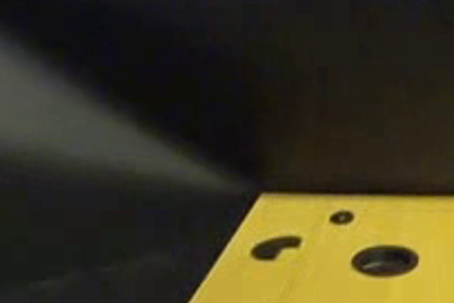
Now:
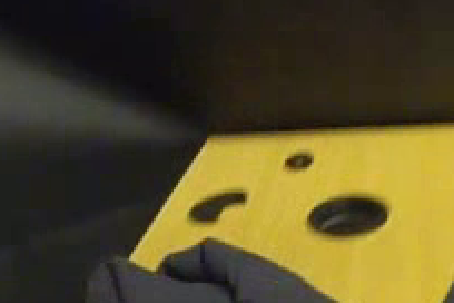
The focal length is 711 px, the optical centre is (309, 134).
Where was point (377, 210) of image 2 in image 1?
[408, 258]
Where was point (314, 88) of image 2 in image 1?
[355, 159]
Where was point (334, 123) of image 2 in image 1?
[369, 190]
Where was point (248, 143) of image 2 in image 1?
[297, 201]
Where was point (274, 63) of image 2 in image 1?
[329, 134]
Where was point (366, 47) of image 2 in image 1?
[405, 126]
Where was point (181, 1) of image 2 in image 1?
[261, 76]
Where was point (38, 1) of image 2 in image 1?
[140, 63]
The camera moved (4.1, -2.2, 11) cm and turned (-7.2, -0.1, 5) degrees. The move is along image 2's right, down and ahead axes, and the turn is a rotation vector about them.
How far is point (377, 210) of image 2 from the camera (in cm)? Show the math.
In image 1: (408, 258)
Lens distortion: too large to triangulate
Depth by eye ≈ 47.3 cm
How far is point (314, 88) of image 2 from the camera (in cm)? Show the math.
In image 1: (355, 159)
Lens distortion: too large to triangulate
Depth by eye ≈ 54.8 cm
